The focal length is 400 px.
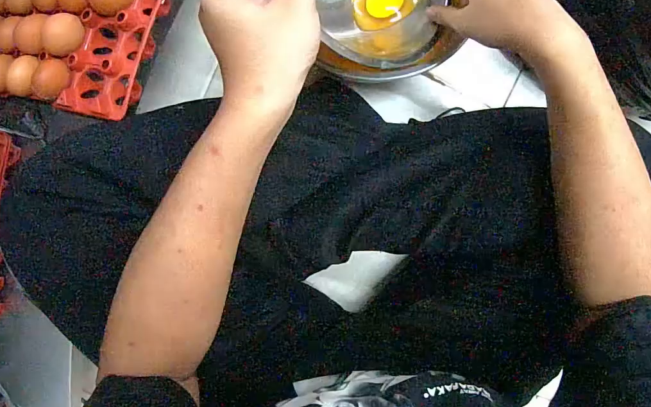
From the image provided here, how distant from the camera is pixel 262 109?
26.1 centimetres

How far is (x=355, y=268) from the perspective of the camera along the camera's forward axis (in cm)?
60.1

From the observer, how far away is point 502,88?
0.590 metres

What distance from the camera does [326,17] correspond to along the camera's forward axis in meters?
0.381

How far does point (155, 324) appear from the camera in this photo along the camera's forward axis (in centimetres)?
27.3

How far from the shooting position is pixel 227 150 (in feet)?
0.859

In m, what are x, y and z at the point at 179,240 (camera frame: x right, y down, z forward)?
(-0.105, 0.024, 0.271)

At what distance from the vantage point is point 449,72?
636mm

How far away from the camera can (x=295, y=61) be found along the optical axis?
257mm

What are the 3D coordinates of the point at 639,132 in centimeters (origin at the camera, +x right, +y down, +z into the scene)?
(33.8, -9.8, 33.2)

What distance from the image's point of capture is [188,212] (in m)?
0.269

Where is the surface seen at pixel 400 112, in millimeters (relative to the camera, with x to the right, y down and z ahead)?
(100, -126, 526)
